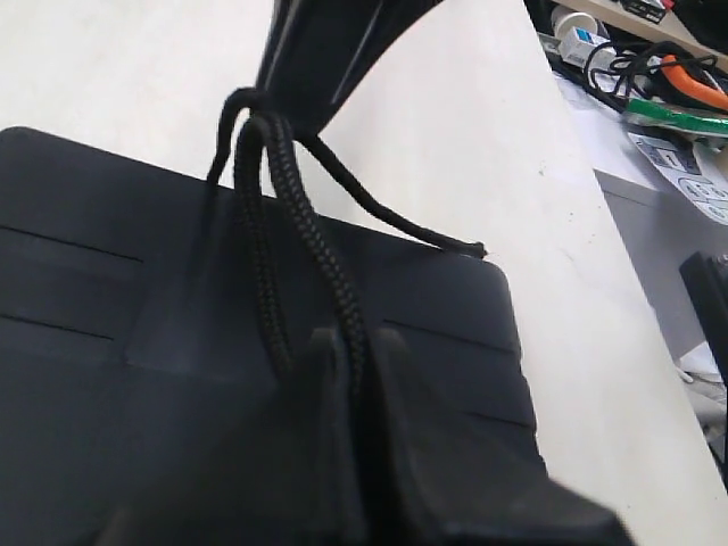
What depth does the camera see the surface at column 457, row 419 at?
That's 79 mm.
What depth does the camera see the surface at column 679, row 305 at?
That's 1018 mm.
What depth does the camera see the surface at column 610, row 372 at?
That's 386 mm.
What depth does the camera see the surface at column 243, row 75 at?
That's 471 mm.
